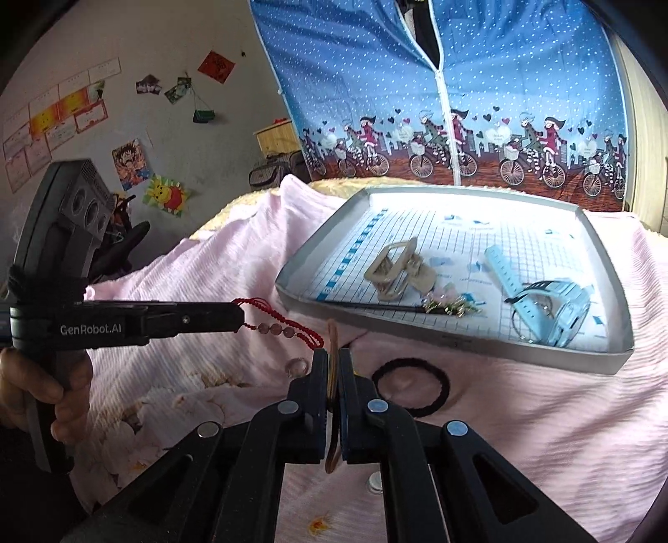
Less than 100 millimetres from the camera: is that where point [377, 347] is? No.
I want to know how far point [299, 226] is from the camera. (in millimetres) I'd estimate 376 millimetres.
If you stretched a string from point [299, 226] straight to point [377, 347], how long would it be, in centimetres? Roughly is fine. The distance is about 24 centimetres.
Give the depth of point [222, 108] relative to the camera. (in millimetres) Close to 1760 millimetres.
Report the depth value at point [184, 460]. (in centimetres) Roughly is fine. 5 centimetres.
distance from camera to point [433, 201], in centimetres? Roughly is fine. 34 centimetres.
